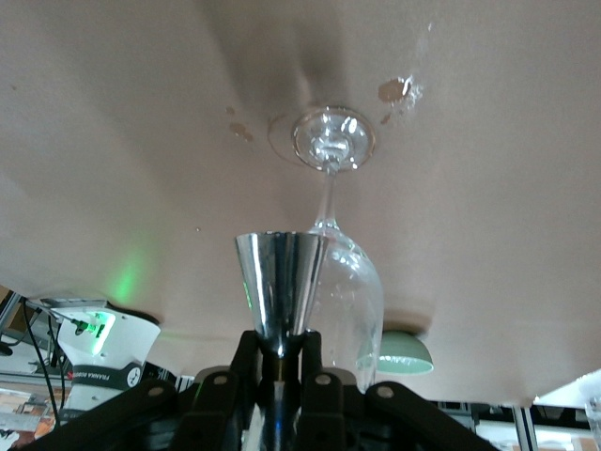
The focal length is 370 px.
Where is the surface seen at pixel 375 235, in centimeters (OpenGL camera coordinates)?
(8.2, -0.7, -41.6)

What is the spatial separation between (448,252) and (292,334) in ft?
1.113

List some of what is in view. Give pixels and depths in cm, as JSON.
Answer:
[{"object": "shiny metal measuring cup", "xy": [279, 287], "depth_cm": 13.6}]

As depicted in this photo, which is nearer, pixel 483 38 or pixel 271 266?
pixel 271 266

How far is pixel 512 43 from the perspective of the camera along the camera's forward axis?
0.221m

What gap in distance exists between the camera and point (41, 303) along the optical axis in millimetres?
758

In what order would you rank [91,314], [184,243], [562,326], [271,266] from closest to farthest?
1. [271,266]
2. [184,243]
3. [562,326]
4. [91,314]

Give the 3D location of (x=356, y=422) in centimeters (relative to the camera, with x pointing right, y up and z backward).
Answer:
(1.6, -5.7, -10.8)

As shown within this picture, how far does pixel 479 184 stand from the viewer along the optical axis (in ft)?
1.075

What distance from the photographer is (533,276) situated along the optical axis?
1.501 feet

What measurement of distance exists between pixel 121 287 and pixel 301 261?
23.89 inches

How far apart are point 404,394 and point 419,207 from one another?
0.278 m

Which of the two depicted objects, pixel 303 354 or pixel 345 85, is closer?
pixel 303 354

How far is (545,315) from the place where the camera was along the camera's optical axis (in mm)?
554

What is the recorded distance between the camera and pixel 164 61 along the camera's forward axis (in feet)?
0.840

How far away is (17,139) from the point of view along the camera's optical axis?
0.340 m

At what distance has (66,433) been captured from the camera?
3.61 inches

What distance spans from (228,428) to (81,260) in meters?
0.571
